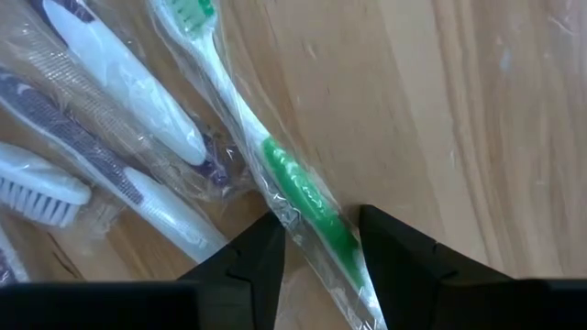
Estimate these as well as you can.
(1) Estimate how far from the lens the green-and-white toothbrush at [294, 179] is. A rough figure will do. Don't use digits.
Solution: ten centimetres
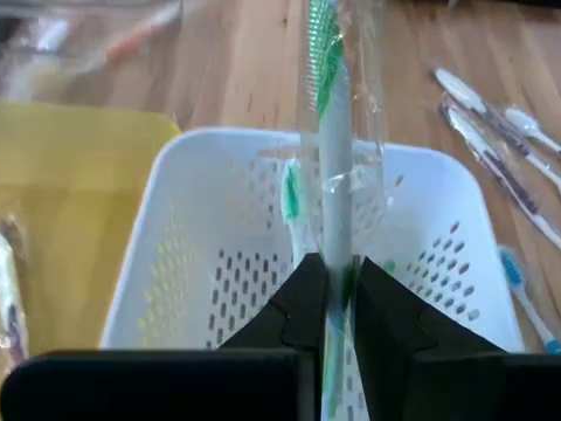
(2) Estimate how far from the lens the green-and-white toothbrush at [330, 107] is. A rough figure will do. Don't use digits.
Solution: nine centimetres
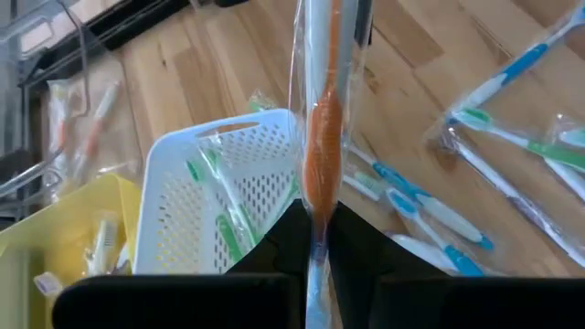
(3) Estimate how far from the lens the orange toothbrush at [322, 147] is. A rough figure will do. Don't use digits.
Solution: nine centimetres
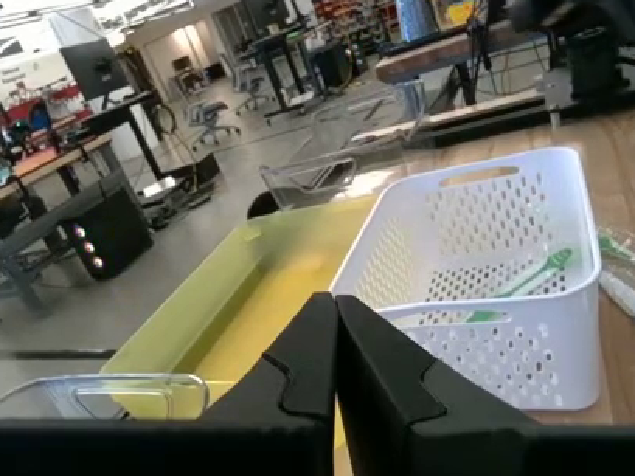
(4) Estimate how far from the lens the basket at [522, 360] is. A rough figure will do. Don't use digits.
Solution: twenty-seven centimetres
